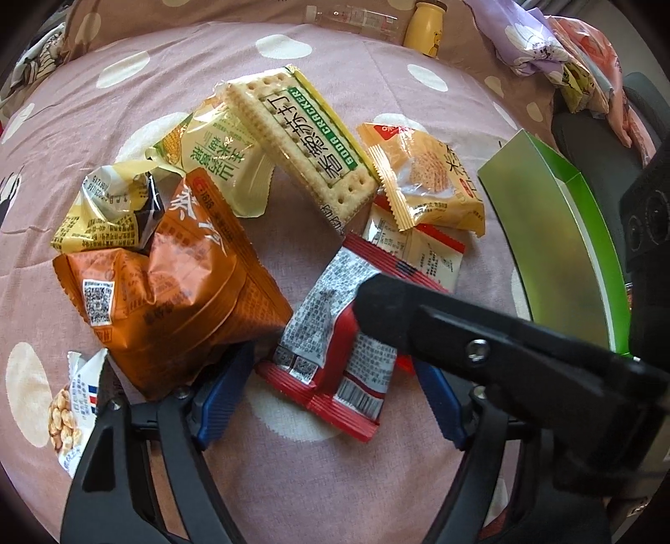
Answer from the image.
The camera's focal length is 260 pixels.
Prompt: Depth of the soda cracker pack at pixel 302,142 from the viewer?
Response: 11.9 cm

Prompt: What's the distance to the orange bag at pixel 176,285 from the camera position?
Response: 6.7 cm

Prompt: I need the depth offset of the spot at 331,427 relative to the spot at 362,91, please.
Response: -9.8 cm

